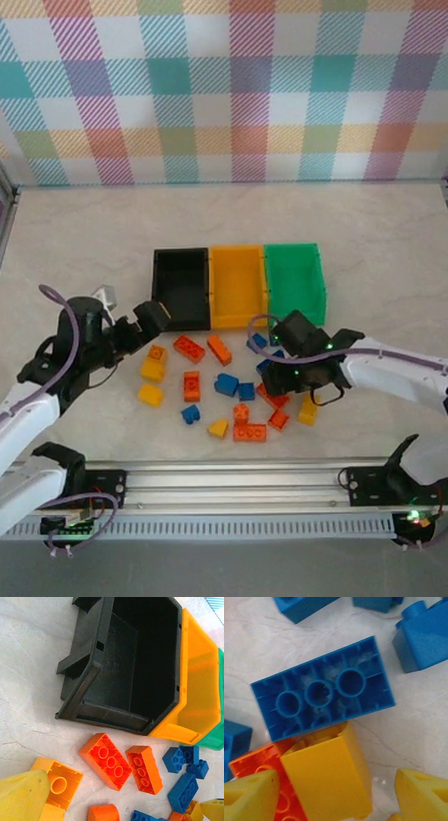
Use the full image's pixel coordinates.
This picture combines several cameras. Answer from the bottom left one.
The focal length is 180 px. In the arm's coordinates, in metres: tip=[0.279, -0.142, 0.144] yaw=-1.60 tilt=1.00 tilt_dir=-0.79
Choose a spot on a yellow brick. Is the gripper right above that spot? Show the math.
Yellow brick: pixel (57, 783)
Going straight down, the gripper lands at: (62, 766)
Offset right in the picture ≈ -0.001 m
Offset up in the picture ≈ -0.013 m
Picture right, in the arm's axes = (cos(yaw), sin(yaw)) = (cos(-1.60), sin(-1.60)) = (-0.029, -1.000)
Picture up, in the arm's axes = (-sin(yaw), cos(yaw)) = (1.000, -0.029)
Move = offset right * picture right + offset up * picture up = -0.001 * (-0.029, -1.000) + (-0.013) * (1.000, -0.029) = (-0.013, 0.001) m
New position = tip + move = (0.279, -0.142) + (-0.013, 0.001) = (0.266, -0.141) m
Distance to move = sqrt((-0.013)^2 + 0.001^2) = 0.013 m
Lined up (within 0.02 m)? 0.013 < 0.02, so yes
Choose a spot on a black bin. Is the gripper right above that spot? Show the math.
Black bin: pixel (131, 662)
Going straight down, the gripper lands at: (62, 766)
Offset right in the picture ≈ 0.110 m
Offset up in the picture ≈ 0.142 m
Picture right, in the arm's axes = (cos(yaw), sin(yaw)) = (cos(-1.60), sin(-1.60)) = (-0.029, -1.000)
Picture up, in the arm's axes = (-sin(yaw), cos(yaw)) = (1.000, -0.029)
Move = offset right * picture right + offset up * picture up = 0.110 * (-0.029, -1.000) + 0.142 * (1.000, -0.029) = (0.139, -0.114) m
New position = tip + move = (0.279, -0.142) + (0.139, -0.114) = (0.418, -0.256) m
Distance to move = sqrt(0.139^2 + (-0.114)^2) = 0.180 m
Lined up (within 0.02 m)? 0.180 >= 0.02, so no
